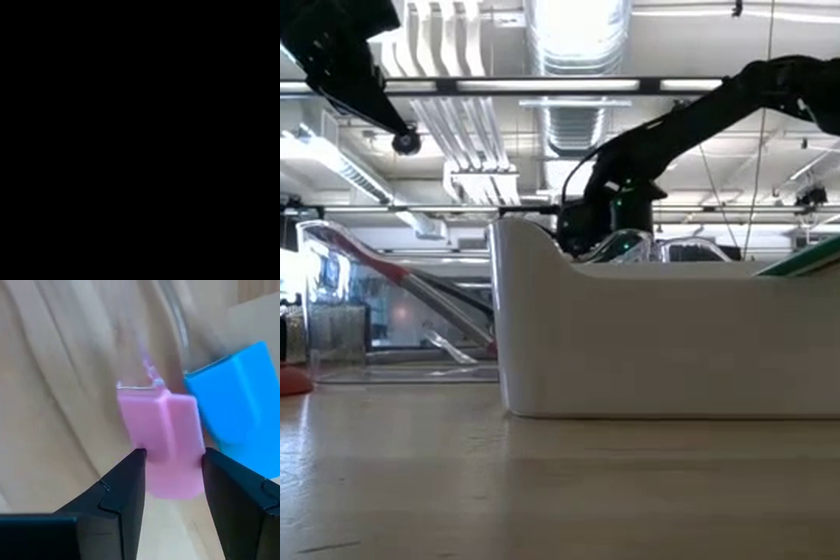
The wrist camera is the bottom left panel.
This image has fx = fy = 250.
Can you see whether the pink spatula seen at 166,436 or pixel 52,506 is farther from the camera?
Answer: Pixel 52,506.
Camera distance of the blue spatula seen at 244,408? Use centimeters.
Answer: 9.6 centimeters.
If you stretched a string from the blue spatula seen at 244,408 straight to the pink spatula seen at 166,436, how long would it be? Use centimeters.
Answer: 3.2 centimeters.
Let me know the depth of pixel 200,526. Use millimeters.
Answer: 130 millimeters.
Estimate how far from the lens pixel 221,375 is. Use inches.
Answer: 3.6 inches.
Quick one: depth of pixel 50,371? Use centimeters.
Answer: 10.6 centimeters.
